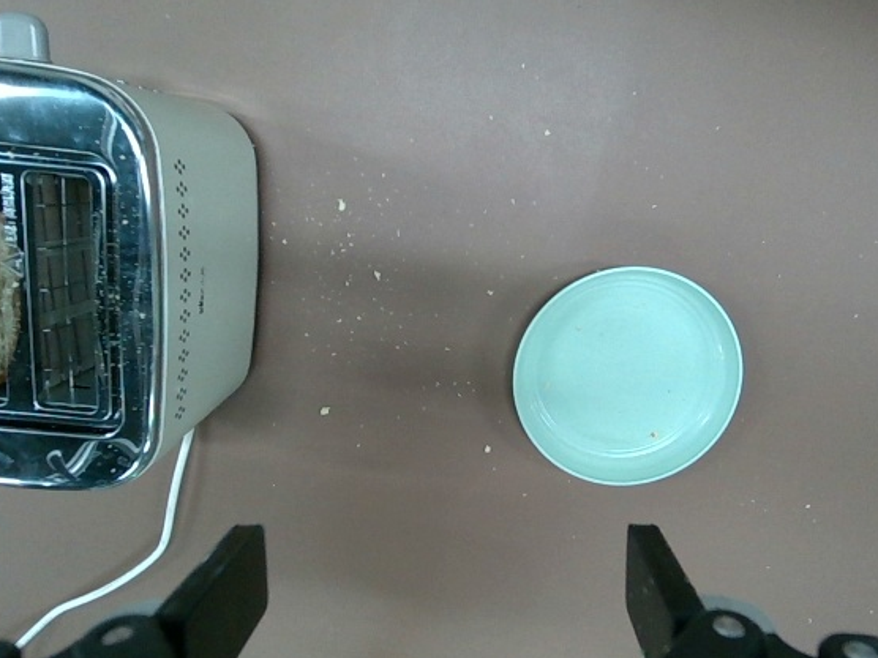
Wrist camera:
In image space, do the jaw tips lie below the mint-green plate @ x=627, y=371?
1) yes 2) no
1
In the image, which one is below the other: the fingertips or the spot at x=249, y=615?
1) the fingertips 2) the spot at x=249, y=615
2
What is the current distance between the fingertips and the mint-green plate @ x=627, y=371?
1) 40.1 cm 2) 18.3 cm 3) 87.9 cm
1
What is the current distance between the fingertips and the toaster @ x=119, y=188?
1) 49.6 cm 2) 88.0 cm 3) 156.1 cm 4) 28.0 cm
4
